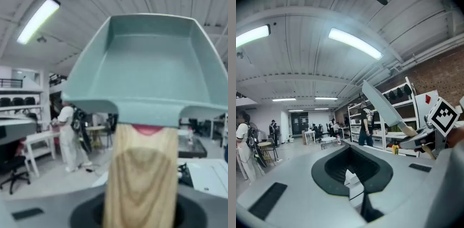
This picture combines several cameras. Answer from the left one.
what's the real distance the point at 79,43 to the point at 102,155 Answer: Around 2.97m.
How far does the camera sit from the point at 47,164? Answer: It's 2.40m away.
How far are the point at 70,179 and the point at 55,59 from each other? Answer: About 3.43m apart.
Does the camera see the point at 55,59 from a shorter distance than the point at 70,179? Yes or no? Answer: No.
